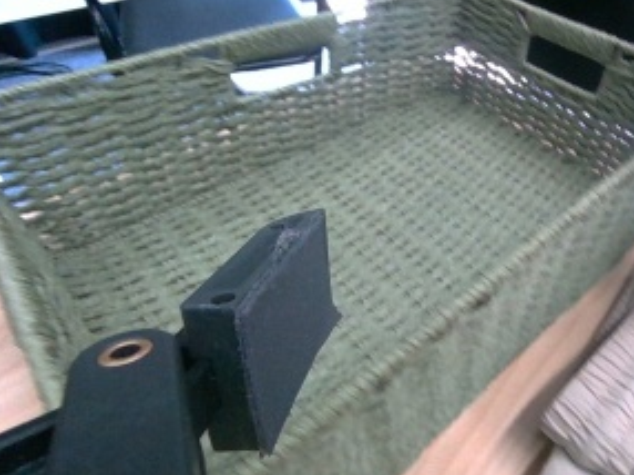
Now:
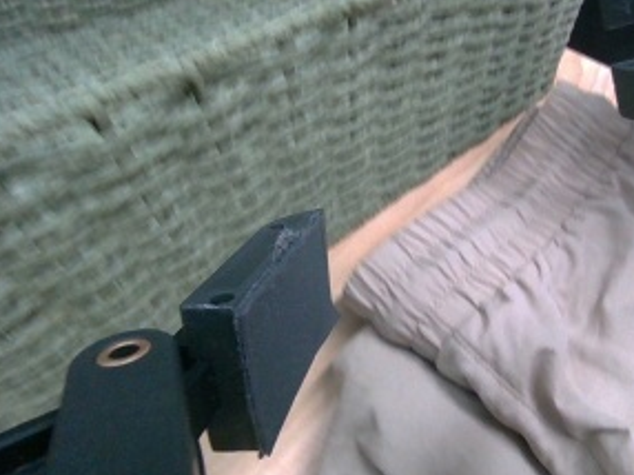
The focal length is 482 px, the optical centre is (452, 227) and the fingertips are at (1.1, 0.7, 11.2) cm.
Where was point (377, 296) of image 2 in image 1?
[573, 429]
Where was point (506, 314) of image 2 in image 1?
out of view
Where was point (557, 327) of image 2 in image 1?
out of view
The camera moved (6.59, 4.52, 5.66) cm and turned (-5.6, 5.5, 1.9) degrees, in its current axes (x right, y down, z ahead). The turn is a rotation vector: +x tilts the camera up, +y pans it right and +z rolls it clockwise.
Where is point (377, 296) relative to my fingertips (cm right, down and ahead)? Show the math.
Match in image 1: (573, 429)
Lens distortion: small
Corrected for the turn = (573, 429) rotated by (5.6, -5.5, -1.9) degrees = (527, 369)
Disparity in x = 527 - 377 = 150 px
Pixels from centre = 527 - 452 = 75 px
Depth = (focal length × move right - pixels from centre × move ahead) / disparity = (482 × 6.59 - 75 × 5.66) / 150 = (3176.38 - 424.5) / 150 = 2751.88 / 150 = 18.3 cm
Right of the camera = (x - centre x) × depth / focal length = (377 - 452) × 18.3 / 482 = -2.8 cm
Down from the camera = (y - centre y) × depth / focal length = (296 - 227) × 18.3 / 482 = 2.6 cm
From the fingertips = (right, down, depth) - fingertips = (-2.8, 2.6, 18.3) - (1.1, 0.7, 11.2) = (-3.9, 1.9, 7.1) cm
Between the fingers? no
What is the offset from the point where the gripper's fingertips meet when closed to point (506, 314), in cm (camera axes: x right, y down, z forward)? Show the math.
Match in image 1: out of view, so can't triangulate
Depth by eye ≈ 17.5 cm
Right of the camera = (x - centre x) × depth / focal length = (506 - 452) × 17.5 / 482 = 2.0 cm
Down from the camera = (y - centre y) × depth / focal length = (314 - 227) × 17.5 / 482 = 3.2 cm
From the fingertips = (right, down, depth) - fingertips = (2.0, 3.2, 17.5) - (1.1, 0.7, 11.2) = (0.9, 2.5, 6.3) cm
Between the fingers? no
